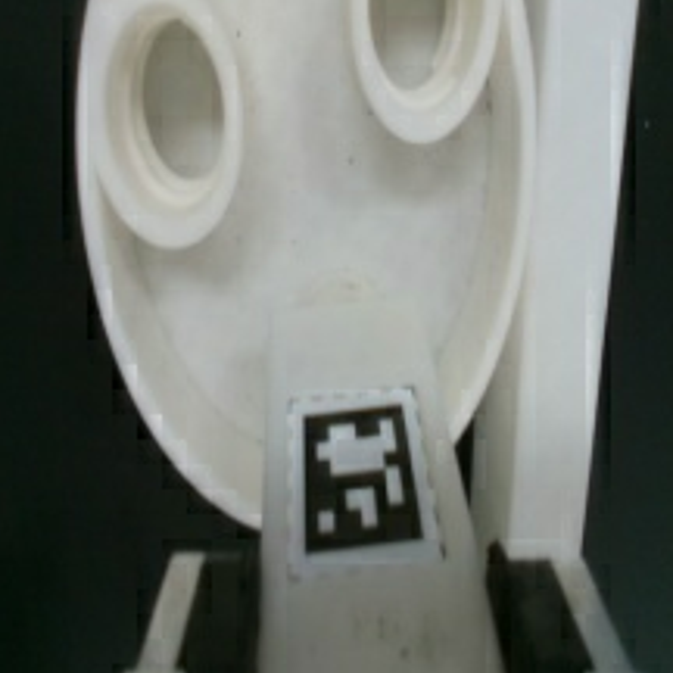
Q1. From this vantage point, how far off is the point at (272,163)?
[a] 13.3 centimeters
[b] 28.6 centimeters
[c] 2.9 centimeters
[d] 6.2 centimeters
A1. a

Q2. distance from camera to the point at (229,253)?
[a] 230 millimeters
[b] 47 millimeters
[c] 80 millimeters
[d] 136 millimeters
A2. d

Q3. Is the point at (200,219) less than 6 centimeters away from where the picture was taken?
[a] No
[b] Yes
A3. a

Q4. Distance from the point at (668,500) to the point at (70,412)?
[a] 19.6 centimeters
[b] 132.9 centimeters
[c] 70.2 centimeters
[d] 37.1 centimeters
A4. a

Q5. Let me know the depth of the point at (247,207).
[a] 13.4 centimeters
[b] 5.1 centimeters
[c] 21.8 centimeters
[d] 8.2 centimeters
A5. a

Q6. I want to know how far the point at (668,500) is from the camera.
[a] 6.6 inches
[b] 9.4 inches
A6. a

